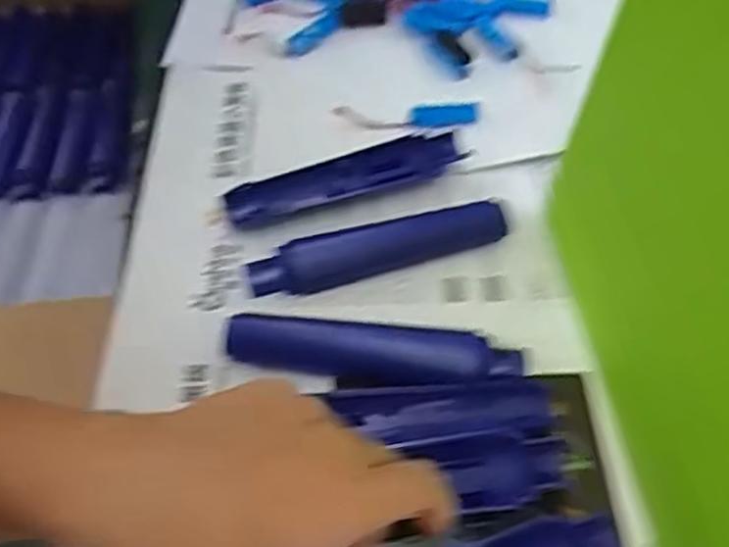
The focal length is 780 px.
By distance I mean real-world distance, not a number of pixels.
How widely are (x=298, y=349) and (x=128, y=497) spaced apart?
15.9 centimetres

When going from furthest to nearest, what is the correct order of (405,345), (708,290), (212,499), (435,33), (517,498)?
(435,33) → (708,290) → (405,345) → (517,498) → (212,499)

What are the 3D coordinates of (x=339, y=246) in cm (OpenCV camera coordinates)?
(-1.5, -1.6, 46.9)

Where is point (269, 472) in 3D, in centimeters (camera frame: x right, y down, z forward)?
(-3.3, 7.1, 27.6)

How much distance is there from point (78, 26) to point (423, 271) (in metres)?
0.571

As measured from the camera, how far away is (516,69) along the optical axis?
0.602 metres

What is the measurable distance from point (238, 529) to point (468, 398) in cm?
17.6

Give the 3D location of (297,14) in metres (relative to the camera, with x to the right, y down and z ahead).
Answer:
(-0.053, -0.205, 0.616)

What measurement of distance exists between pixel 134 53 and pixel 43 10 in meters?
0.171

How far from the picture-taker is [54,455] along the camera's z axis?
28.9cm

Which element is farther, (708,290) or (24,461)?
(708,290)

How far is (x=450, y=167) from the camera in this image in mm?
521

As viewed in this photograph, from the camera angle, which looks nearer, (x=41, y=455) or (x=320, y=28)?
(x=41, y=455)

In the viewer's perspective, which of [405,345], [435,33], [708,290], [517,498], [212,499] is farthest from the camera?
[435,33]

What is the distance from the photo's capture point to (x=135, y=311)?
57.9cm

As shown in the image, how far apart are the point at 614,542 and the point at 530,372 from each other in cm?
10.8

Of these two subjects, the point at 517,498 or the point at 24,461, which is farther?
the point at 517,498

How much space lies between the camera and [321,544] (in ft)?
0.927

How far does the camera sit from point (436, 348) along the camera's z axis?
428mm

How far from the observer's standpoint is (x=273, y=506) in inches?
10.86

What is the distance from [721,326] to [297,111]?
0.379 metres

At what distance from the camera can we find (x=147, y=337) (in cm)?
58.0

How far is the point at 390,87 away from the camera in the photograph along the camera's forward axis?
63.4 cm
